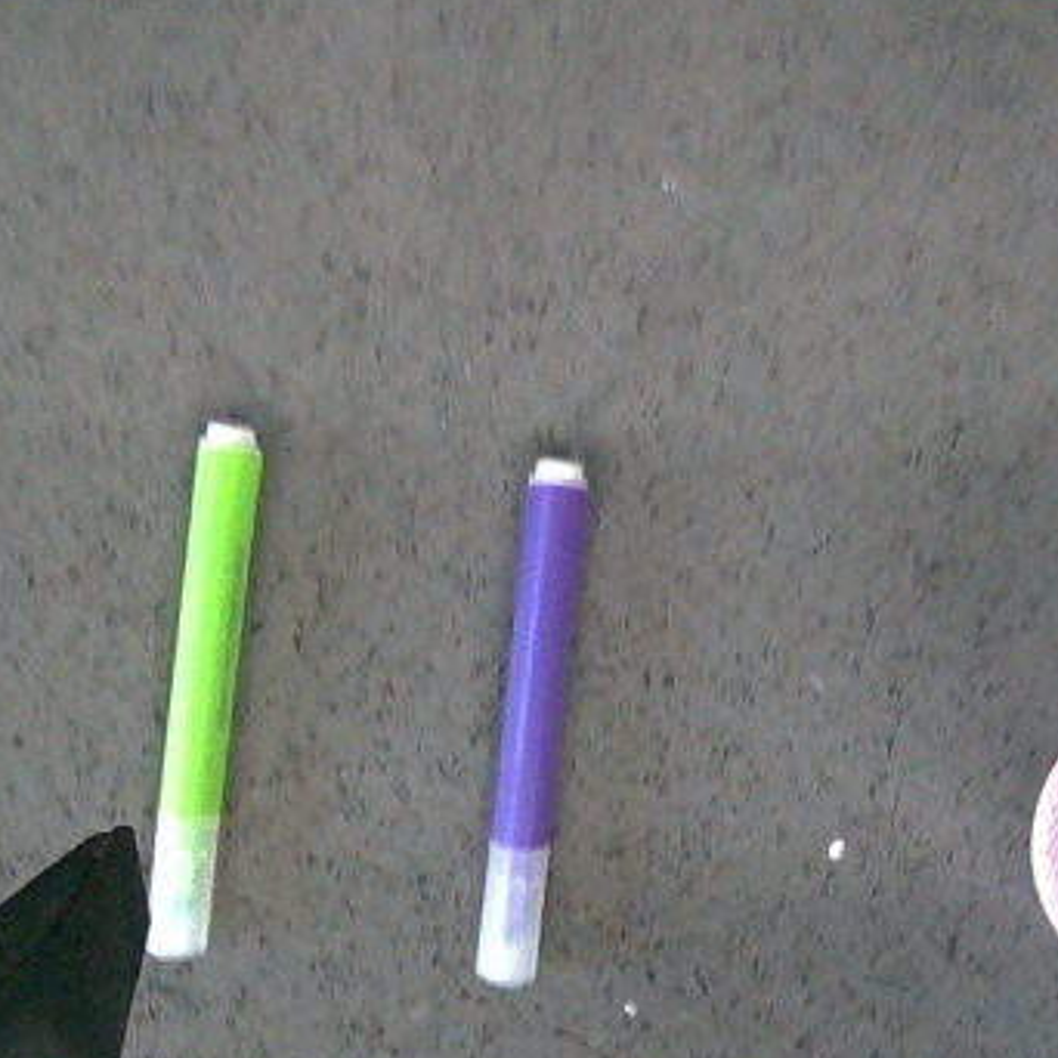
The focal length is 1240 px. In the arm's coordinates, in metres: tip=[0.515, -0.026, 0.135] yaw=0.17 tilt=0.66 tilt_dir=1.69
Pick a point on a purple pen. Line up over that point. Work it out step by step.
Purple pen: at (558, 493)
Where the gripper would land: (498, 817)
Offset right in the image ≈ 0.012 m
Offset up in the image ≈ 0.080 m
Image right, in the arm's axes = (cos(yaw), sin(yaw)) = (cos(0.17), sin(0.17)) = (0.986, 0.169)
Image up, in the arm's axes = (-sin(yaw), cos(yaw)) = (-0.169, 0.986)
Move = offset right · image right + offset up · image up = 0.012 · (0.986, 0.169) + 0.080 · (-0.169, 0.986) = (-0.002, 0.081) m
Target = tip + move = (0.515, -0.026) + (-0.002, 0.081) = (0.513, 0.055) m
Length of the move = √((-0.002)² + 0.081²) = 0.081 m
Lined up to begin with (within 0.02 m)? 0.081 ≥ 0.02, so no
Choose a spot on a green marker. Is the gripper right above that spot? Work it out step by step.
Green marker: at (227, 450)
Where the gripper would land: (498, 817)
Offset right in the image ≈ -0.068 m
Offset up in the image ≈ 0.087 m
Image right, in the arm's axes = (cos(yaw), sin(yaw)) = (cos(0.17), sin(0.17)) = (0.986, 0.169)
Image up, in the arm's axes = (-sin(yaw), cos(yaw)) = (-0.169, 0.986)
Move = offset right · image right + offset up · image up = -0.068 · (0.986, 0.169) + 0.087 · (-0.169, 0.986) = (-0.082, 0.074) m
Target = tip + move = (0.515, -0.026) + (-0.082, 0.074) = (0.433, 0.048) m
Length of the move = √((-0.082)² + 0.074²) = 0.110 m
Lined up (within 0.02 m)? 0.110 ≥ 0.02, so no
